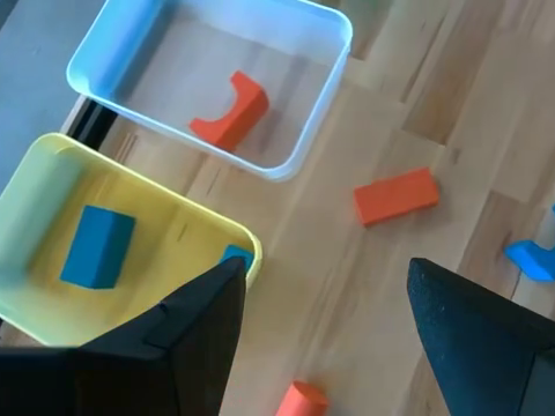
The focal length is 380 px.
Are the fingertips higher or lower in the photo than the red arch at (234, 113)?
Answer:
lower
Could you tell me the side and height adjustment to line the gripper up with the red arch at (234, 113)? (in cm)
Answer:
left 6.2 cm, up 2.8 cm
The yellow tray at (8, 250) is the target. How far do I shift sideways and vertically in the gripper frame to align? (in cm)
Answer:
left 23.4 cm, down 7.0 cm
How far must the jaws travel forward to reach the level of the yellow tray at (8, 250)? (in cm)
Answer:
about 16.0 cm
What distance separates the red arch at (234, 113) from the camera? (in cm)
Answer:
about 29.0 cm
